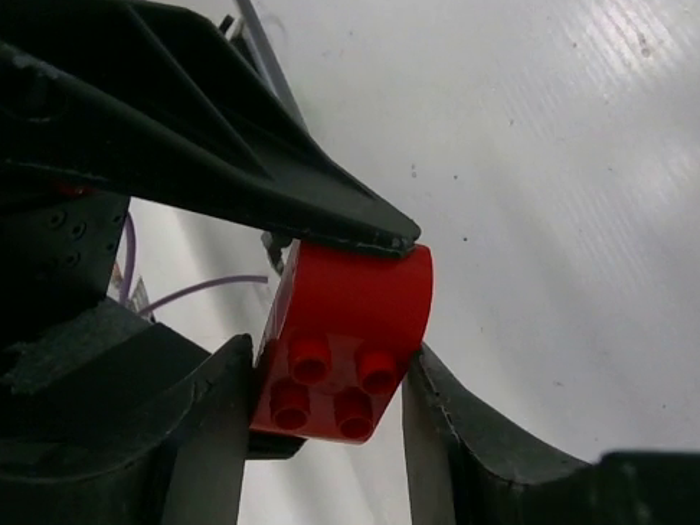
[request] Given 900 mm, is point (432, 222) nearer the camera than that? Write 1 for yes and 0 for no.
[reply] 1
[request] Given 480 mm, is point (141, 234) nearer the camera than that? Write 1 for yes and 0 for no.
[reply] 0
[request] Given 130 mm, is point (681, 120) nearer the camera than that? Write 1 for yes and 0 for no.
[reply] 0
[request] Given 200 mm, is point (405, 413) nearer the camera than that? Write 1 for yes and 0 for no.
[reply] 1
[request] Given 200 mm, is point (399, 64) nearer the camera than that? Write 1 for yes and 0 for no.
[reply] 0
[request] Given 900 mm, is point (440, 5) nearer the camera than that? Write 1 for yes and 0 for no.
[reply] 1
